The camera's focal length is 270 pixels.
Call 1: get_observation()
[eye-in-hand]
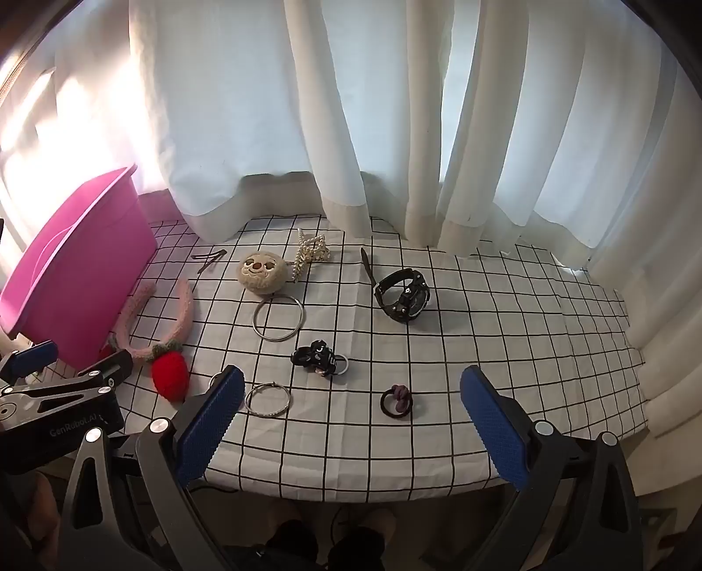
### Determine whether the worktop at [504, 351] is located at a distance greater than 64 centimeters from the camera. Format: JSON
{"estimate": false}

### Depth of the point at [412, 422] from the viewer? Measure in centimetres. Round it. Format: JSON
{"estimate_cm": 28}

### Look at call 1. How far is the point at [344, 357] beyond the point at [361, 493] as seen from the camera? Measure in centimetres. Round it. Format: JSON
{"estimate_cm": 9}

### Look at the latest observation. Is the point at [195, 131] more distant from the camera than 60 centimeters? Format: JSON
{"estimate": false}

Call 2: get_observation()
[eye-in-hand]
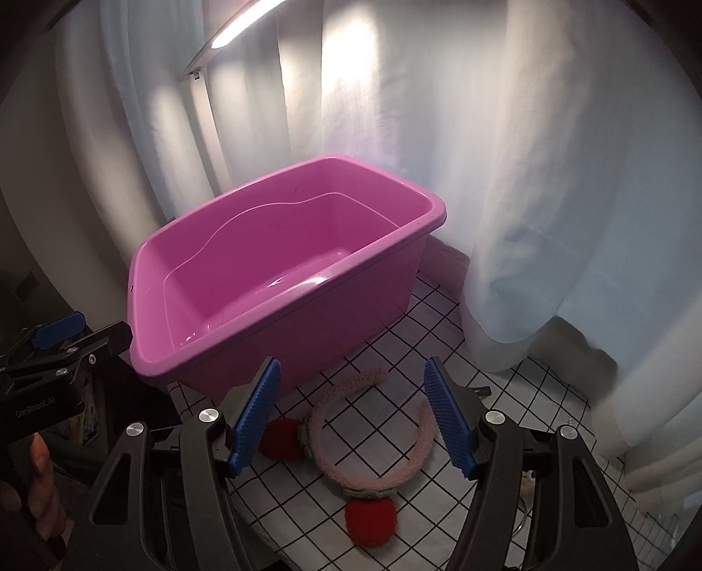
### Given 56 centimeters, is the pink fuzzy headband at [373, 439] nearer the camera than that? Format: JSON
{"estimate": true}

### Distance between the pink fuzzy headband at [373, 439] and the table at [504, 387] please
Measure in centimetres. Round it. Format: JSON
{"estimate_cm": 19}

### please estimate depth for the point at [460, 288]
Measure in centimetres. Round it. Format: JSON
{"estimate_cm": 41}

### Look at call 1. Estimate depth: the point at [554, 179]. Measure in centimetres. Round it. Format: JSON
{"estimate_cm": 34}

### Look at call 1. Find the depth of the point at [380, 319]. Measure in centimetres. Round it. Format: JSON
{"estimate_cm": 36}

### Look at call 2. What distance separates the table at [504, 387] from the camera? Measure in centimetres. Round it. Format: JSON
{"estimate_cm": 32}

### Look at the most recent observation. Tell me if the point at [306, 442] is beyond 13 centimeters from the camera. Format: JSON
{"estimate": true}

